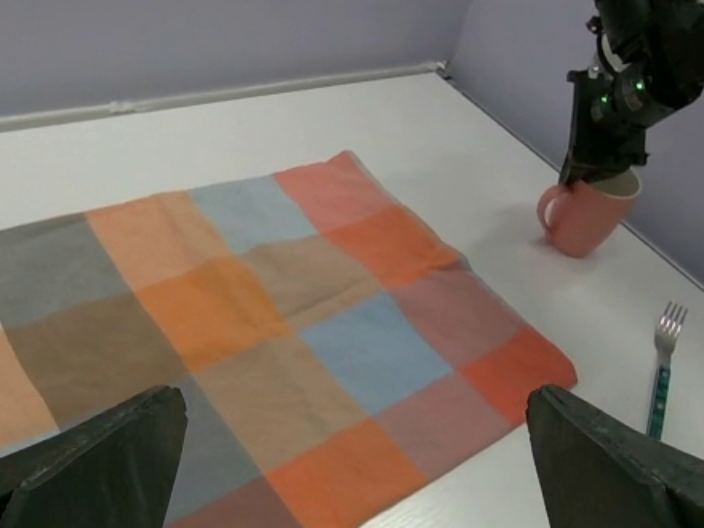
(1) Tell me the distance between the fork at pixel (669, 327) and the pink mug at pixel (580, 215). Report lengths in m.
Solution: approximately 0.157 meters
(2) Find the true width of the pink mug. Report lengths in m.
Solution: approximately 0.094 meters
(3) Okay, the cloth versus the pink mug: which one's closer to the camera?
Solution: the cloth
